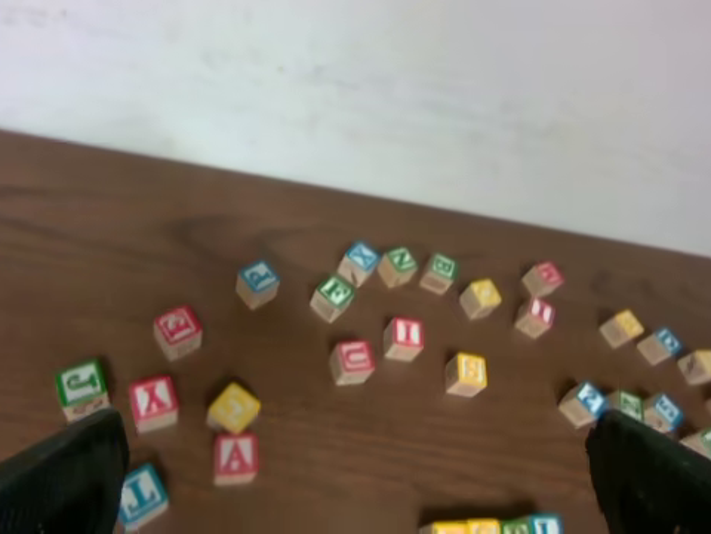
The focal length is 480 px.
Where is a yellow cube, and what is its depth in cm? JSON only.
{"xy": [234, 408], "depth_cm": 38.1}
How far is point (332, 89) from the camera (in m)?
0.490
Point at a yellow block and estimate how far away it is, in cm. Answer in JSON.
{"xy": [485, 288], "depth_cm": 53.5}
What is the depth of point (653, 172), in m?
0.607
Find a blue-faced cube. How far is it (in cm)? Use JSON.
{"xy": [582, 405], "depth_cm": 48.5}
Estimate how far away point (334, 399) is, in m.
0.443
